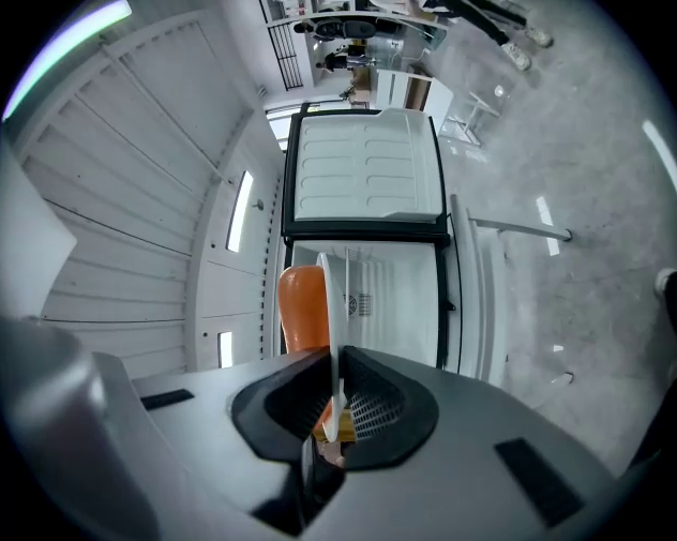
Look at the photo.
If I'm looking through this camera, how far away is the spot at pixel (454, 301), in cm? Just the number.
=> 39.3
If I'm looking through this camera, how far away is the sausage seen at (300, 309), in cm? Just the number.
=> 11.6
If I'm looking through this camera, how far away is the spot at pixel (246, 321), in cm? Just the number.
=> 257.8
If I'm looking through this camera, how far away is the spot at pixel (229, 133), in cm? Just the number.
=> 177.0
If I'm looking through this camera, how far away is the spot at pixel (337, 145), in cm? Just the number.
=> 39.2
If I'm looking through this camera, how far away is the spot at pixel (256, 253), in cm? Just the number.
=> 296.9
